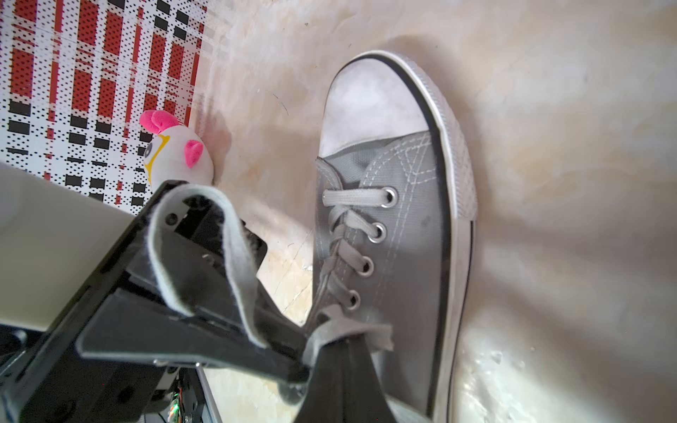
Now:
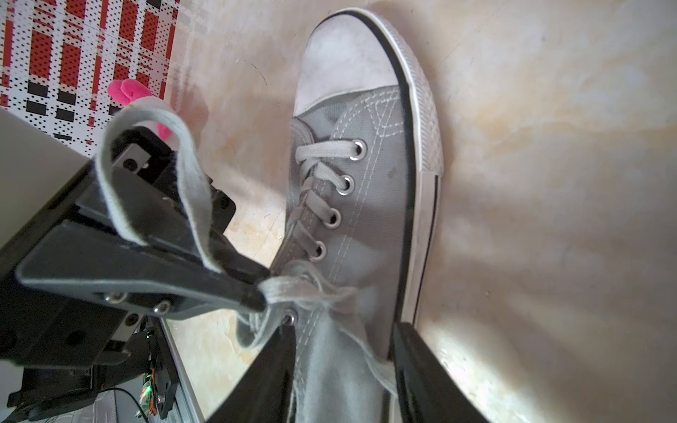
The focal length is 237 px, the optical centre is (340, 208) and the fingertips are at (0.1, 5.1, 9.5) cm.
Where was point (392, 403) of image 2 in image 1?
out of view
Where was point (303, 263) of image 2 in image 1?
[340, 321]
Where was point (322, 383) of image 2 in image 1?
out of view
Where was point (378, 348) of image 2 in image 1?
[418, 406]
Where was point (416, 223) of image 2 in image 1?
[453, 273]
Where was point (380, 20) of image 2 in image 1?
[407, 64]
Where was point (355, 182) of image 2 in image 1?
[387, 230]
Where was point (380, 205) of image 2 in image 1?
[414, 254]
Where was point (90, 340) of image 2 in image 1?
[138, 394]
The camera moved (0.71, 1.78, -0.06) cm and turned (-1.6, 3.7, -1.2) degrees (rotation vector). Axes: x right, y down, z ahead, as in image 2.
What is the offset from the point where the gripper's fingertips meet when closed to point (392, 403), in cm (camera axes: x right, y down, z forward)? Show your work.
Match in image 1: out of view, so can't triangulate
Estimated depth ≈ 10.6 cm
Right of the camera ≈ 2.3 cm
Down from the camera ≈ 8.2 cm
From the fingertips = (right, down, depth) - fingertips = (2.3, 8.2, 10.6) - (0.1, 5.1, 9.5) = (2.2, 3.1, 1.1) cm
Between the fingers? no
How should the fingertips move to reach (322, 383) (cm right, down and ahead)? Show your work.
Match in image 1: out of view, so can't triangulate
Estimated depth ≈ 10.8 cm
Right of the camera ≈ -0.8 cm
Down from the camera ≈ 7.5 cm
From the fingertips = (right, down, depth) - fingertips = (-0.8, 7.5, 10.8) - (0.1, 5.1, 9.5) = (-0.9, 2.4, 1.3) cm
Between the fingers? no
